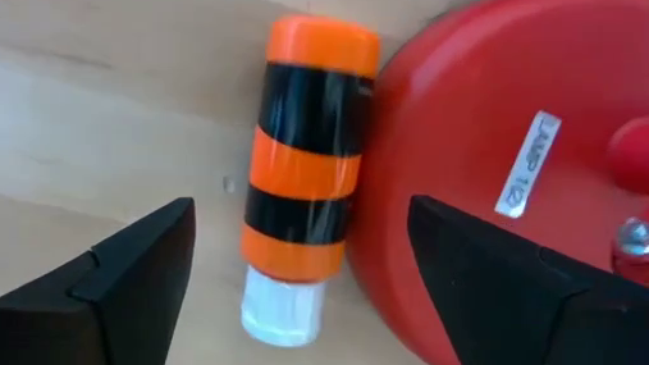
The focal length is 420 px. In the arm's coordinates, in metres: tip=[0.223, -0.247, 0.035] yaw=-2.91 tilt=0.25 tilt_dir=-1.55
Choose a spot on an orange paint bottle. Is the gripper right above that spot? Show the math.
Orange paint bottle: at (305, 176)
Spot straight below the gripper: (307, 204)
Offset right in the picture ≈ -0.001 m
Offset up in the picture ≈ 0.008 m
Picture right, in the arm's axes = (cos(yaw), sin(yaw)) = (cos(-2.91), sin(-2.91)) = (-0.973, -0.230)
Picture up, in the arm's axes = (-sin(yaw), cos(yaw)) = (0.230, -0.973)
Move = offset right * picture right + offset up * picture up = -0.001 * (-0.973, -0.230) + 0.008 * (0.230, -0.973) = (0.003, -0.008) m
Goal = tip + move = (0.223, -0.247) + (0.003, -0.008) = (0.226, -0.255) m
Length of the move = sqrt(0.003^2 + (-0.008)^2) = 0.009 m
Lined up (within 0.02 m)? 0.009 < 0.02, so yes
